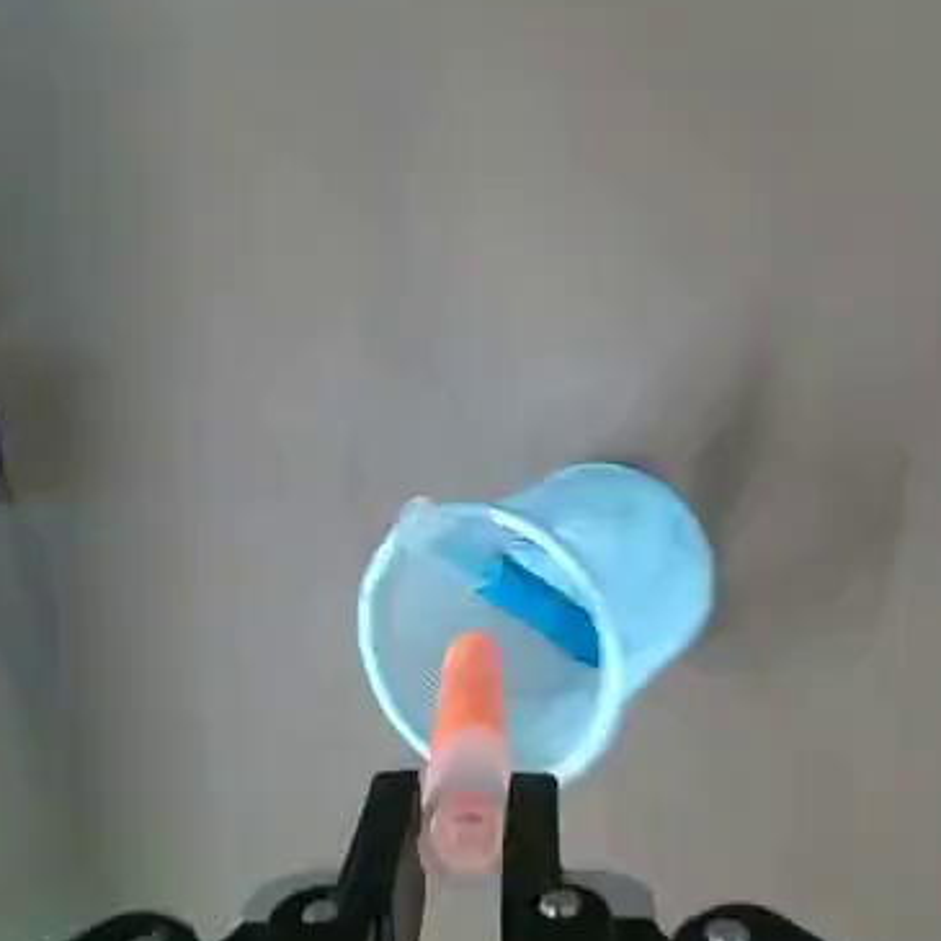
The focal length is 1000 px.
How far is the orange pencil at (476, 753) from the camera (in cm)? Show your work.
Real span ~ 1.3 cm
Edge pixels: (434, 747), (508, 758)
Span in pixels = sqrt((508 - 434)**2 + (758 - 747)**2) = 75 px
Depth = focal length * real span / span in pixels = 1000 * 1.3 / 75 = 17.3 cm
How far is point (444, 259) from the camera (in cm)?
39.1
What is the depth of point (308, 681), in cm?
46.0
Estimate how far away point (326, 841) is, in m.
0.471
